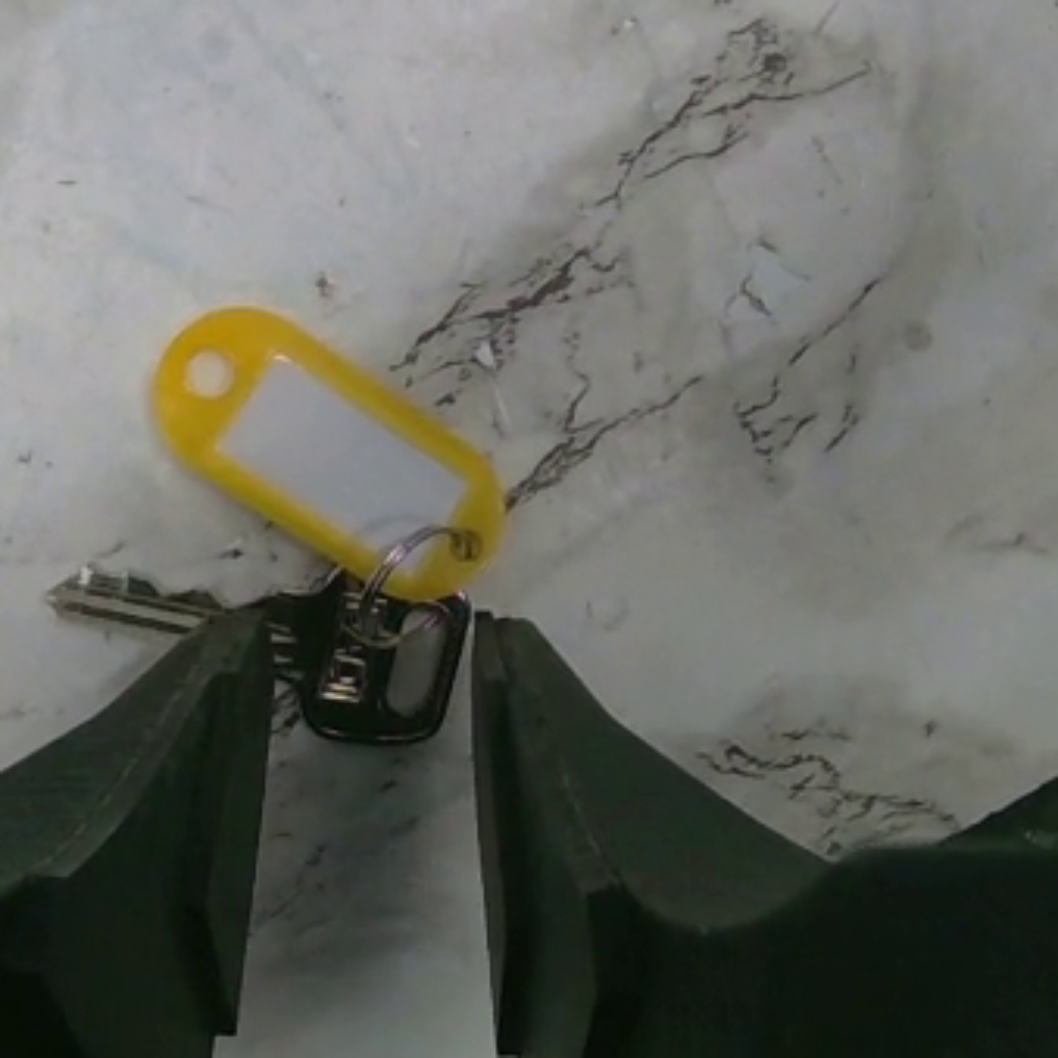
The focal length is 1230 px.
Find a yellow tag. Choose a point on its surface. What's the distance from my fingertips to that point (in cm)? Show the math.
Where the fingertips would meet: pixel (369, 644), depth ≈ 14.9 cm
Yellow tag: pixel (279, 426), depth ≈ 15.4 cm
Forward = object depth − fingertip depth = 15.4 − 14.9 = 0.5 cm
Right of the fingertips ≈ -1.2 cm
Down from the fingertips ≈ -2.7 cm
Distance = √(forward² + right² + down²) = √(0.5² + (-1.2)² + (-2.7)²) = 3.0 cm
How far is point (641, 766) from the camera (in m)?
0.098
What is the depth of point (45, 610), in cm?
15.4
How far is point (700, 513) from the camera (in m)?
0.166
